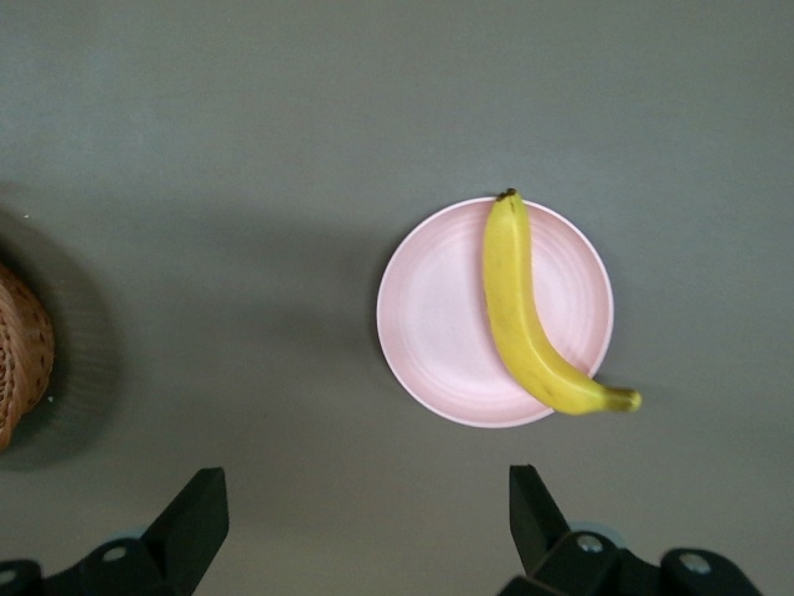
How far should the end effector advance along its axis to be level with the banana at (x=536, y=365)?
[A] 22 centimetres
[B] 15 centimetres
[A]
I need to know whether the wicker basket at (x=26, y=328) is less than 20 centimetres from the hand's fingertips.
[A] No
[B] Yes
[A]
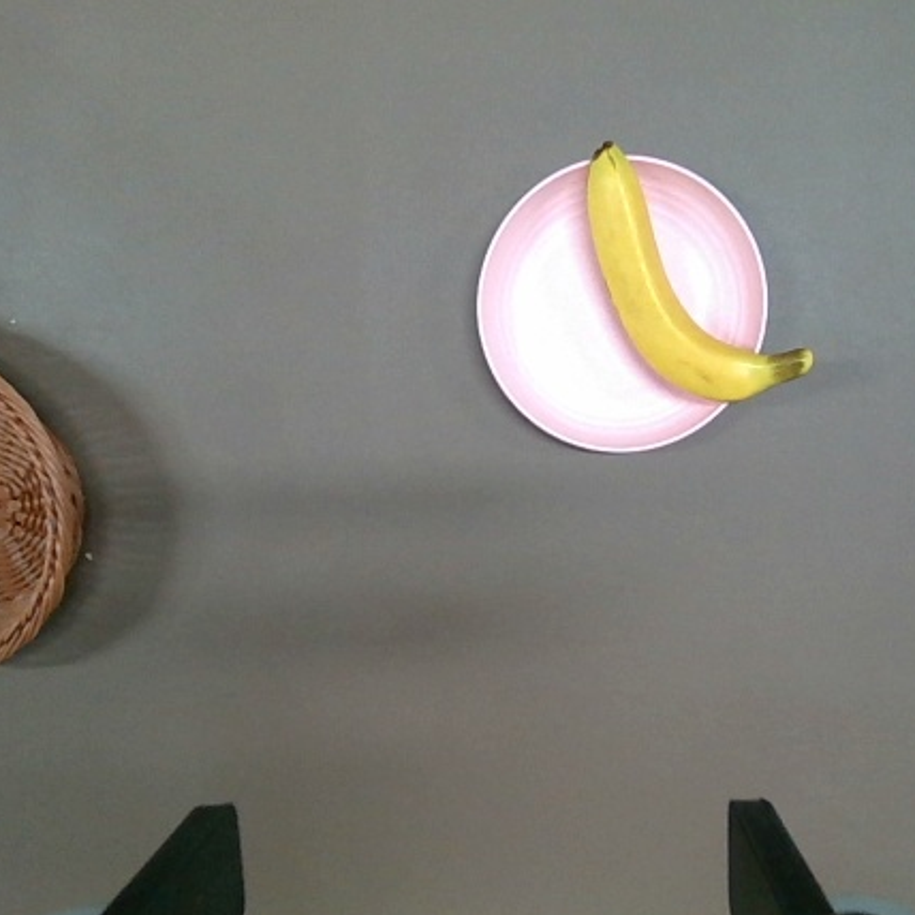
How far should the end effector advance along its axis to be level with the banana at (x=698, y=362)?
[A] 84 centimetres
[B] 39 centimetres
[B]
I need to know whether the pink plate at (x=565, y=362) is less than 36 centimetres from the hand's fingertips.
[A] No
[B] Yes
[A]
